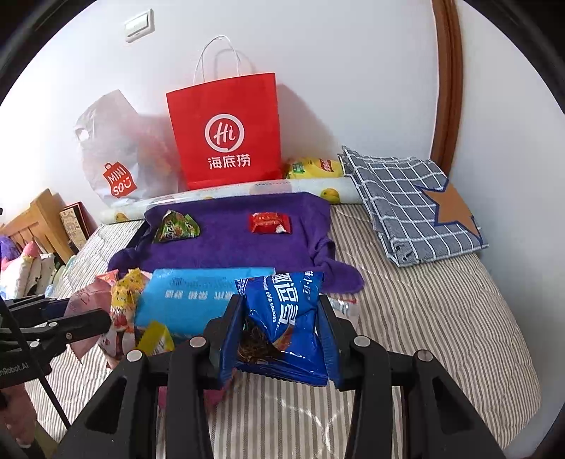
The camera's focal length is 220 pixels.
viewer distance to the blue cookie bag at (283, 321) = 0.101 metres.
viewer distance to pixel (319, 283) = 0.115 metres.
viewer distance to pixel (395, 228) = 0.301 metres.
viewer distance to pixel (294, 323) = 0.101 metres.
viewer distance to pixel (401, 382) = 0.061 metres.
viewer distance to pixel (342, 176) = 0.472 metres.
